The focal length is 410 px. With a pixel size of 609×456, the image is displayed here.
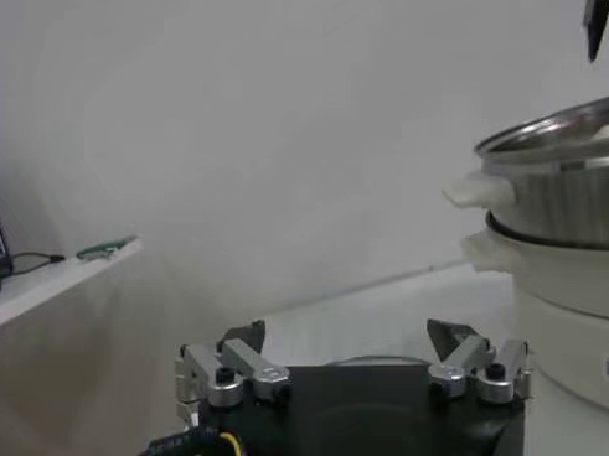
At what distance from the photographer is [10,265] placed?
716mm

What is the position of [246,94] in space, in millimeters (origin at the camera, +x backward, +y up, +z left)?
(-677, 219, 95)

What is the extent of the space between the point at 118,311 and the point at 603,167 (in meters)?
0.82

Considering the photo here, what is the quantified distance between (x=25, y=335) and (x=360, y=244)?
720 millimetres

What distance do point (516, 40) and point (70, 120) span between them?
0.75 meters

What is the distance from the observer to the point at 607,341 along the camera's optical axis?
0.917ft

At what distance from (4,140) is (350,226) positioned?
647 millimetres

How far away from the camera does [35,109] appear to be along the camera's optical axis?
74.1cm

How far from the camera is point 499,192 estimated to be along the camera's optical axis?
319 millimetres

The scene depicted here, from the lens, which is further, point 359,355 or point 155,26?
point 155,26

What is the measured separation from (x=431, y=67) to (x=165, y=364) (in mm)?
739

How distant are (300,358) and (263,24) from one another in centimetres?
51.0

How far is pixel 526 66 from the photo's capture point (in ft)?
1.97

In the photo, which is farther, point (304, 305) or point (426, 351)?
point (304, 305)

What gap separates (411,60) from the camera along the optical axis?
62.4 centimetres

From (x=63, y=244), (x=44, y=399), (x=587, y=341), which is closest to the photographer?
(x=587, y=341)

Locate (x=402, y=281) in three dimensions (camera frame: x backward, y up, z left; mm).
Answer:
(-693, -93, -169)

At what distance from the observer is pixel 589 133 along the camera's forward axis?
43.9cm

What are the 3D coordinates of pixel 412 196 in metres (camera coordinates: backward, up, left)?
(-0.677, 0.053, -0.182)

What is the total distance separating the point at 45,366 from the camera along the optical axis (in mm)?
879

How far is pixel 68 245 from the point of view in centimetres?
79.8

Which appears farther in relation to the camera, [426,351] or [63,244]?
[63,244]

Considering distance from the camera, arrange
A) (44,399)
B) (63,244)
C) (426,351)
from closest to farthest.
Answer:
(426,351), (63,244), (44,399)
